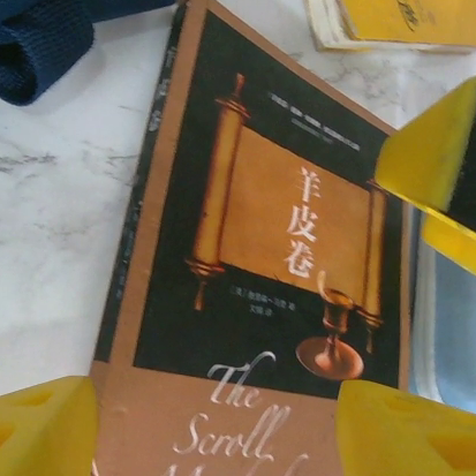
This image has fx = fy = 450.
<question>To get my fingers lined up with the brown book, which way and how far do I move sideways?</question>
<answer>0.6 in right</answer>
<question>Which direction, up or down in its own view, must the hand go to point right at the bag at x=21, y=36?</question>
<answer>Up</answer>
<question>From the camera, how far is the brown book?</question>
<answer>7.0 in</answer>
<question>Estimate how far from the lens the bag is.</question>
<answer>4.8 in</answer>
